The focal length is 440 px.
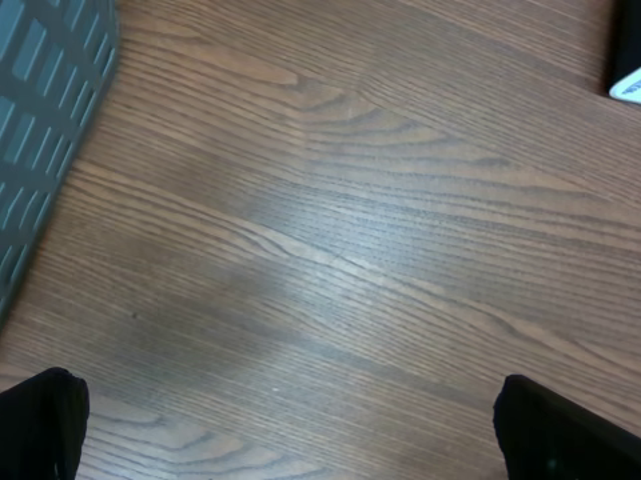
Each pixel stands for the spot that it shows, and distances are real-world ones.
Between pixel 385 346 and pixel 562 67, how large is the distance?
280mm

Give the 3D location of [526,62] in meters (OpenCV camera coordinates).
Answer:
(0.173, -0.150, 0.377)

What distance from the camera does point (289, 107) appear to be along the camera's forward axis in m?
0.342

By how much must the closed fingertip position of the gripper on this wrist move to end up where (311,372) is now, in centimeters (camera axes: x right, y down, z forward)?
(0.1, 7.0, 24.5)

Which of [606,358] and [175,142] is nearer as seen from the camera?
[175,142]

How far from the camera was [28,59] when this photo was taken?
0.182 metres

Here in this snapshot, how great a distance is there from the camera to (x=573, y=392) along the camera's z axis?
1.235ft

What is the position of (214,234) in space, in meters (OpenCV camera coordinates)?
(-0.082, -0.005, 0.330)

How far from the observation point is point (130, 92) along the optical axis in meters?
0.321

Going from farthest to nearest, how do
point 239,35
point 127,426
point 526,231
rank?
point 526,231 → point 239,35 → point 127,426

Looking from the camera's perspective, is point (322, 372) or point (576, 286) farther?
point (576, 286)

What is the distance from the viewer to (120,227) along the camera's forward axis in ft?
1.042

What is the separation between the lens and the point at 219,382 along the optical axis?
1.076 ft

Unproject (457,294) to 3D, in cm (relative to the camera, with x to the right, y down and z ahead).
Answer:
(11.0, 4.4, 36.2)

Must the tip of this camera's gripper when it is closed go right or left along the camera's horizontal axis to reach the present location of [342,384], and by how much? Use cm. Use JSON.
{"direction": "right", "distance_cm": 2.5}

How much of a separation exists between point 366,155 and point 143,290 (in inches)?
8.00

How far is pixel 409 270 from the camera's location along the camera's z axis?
1.165ft

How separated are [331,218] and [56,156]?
196 mm

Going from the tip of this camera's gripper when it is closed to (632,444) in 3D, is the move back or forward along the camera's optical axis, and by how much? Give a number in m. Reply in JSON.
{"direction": "back", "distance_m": 0.027}

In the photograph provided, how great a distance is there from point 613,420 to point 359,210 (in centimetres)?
28.1

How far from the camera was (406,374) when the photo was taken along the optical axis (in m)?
0.353

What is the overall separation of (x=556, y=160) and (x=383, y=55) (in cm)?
17.0

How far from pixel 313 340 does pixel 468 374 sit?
0.429ft

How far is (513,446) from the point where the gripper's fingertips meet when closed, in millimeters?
49

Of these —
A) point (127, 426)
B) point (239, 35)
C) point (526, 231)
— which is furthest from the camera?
point (526, 231)

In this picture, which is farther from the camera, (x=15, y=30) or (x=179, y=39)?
(x=179, y=39)

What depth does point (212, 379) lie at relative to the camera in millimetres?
327
